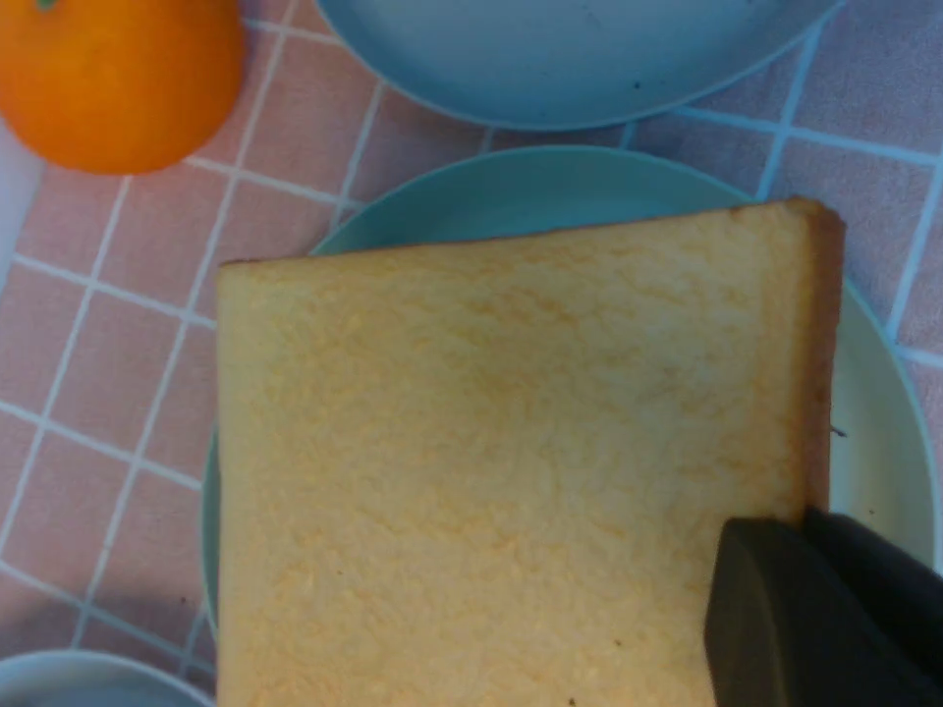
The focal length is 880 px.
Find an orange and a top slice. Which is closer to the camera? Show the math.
Orange: pixel (108, 79), depth ~ 28.2 cm
Top slice: pixel (496, 462), depth ~ 12.6 cm
Depths: 12.6 < 28.2
Closer to the camera: top slice
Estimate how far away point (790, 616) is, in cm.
8.8
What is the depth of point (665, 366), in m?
0.116
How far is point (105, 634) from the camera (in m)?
0.302
